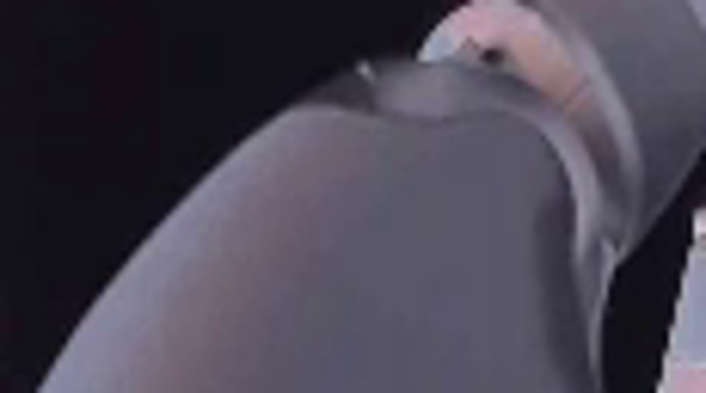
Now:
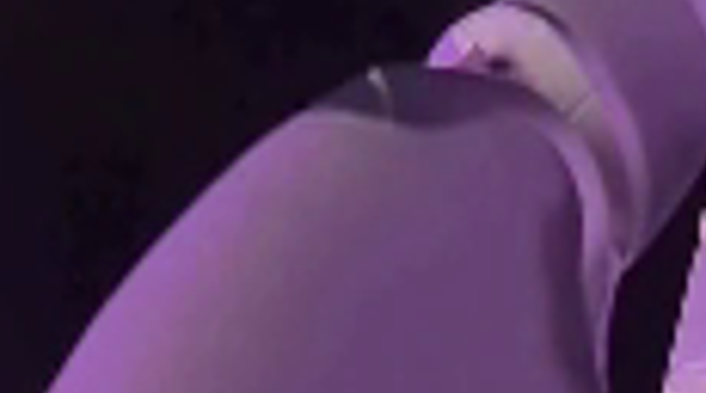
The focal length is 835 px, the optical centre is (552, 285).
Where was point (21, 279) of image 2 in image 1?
[50, 269]
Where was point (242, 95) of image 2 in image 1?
[261, 65]
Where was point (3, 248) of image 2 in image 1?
[30, 241]
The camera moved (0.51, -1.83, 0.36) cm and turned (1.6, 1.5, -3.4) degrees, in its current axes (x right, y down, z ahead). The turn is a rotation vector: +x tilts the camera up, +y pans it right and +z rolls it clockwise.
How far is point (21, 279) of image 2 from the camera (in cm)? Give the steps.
In image 1: (50, 269)
Lens distortion: too large to triangulate
Estimated depth ~ 75.6 cm
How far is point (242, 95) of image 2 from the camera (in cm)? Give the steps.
In image 1: (261, 65)
Lens distortion: too large to triangulate
Estimated depth ~ 72.2 cm
